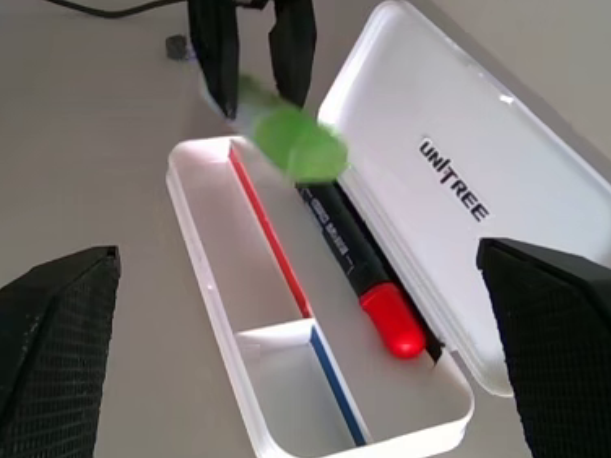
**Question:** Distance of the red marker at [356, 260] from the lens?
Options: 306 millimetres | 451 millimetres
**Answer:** 306 millimetres

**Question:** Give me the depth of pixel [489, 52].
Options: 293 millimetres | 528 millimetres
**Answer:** 528 millimetres

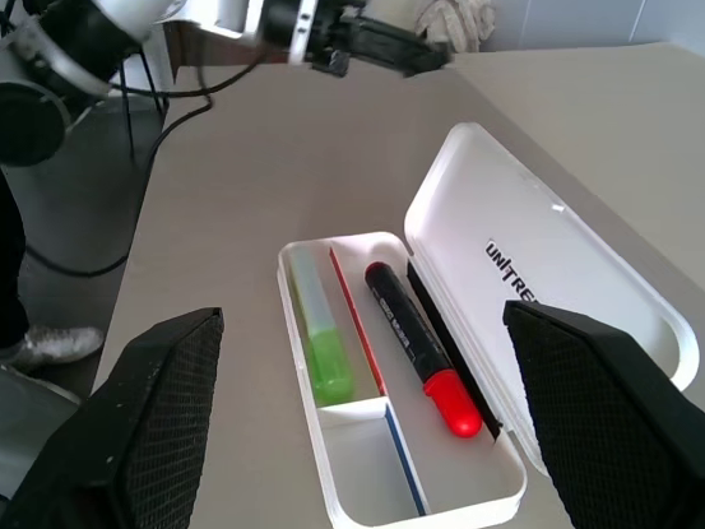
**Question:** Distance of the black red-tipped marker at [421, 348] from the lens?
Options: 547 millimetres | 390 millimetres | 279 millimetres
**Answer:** 279 millimetres

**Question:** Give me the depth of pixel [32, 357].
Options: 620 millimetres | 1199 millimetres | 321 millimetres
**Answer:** 1199 millimetres

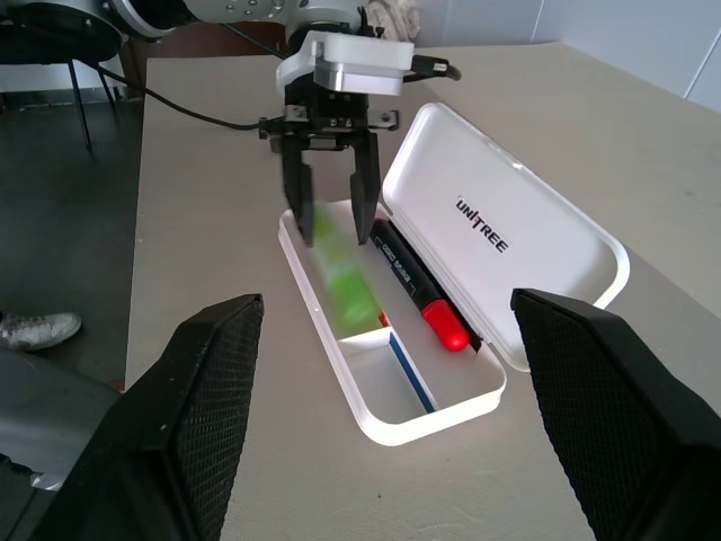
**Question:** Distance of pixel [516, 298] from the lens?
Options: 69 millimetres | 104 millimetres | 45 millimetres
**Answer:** 104 millimetres

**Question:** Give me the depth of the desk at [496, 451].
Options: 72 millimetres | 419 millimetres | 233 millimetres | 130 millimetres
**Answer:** 233 millimetres

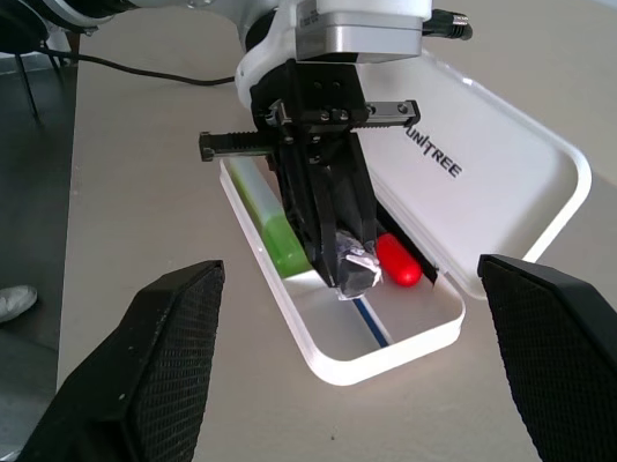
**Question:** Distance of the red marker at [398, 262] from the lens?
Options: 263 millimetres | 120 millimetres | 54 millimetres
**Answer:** 263 millimetres

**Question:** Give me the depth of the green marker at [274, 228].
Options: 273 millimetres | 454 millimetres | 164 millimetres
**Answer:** 273 millimetres

